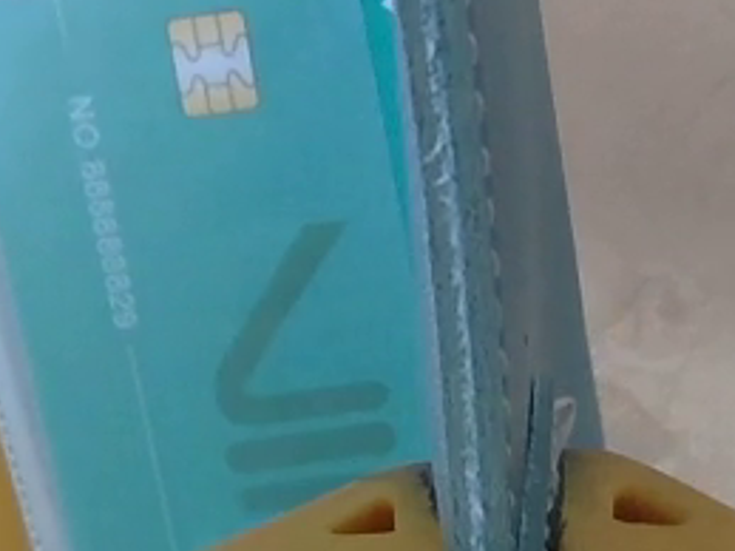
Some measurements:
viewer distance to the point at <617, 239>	42.4cm
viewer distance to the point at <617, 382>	39.7cm
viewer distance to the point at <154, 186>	11.1cm
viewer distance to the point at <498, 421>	8.0cm
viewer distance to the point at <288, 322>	11.4cm
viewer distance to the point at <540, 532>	8.0cm
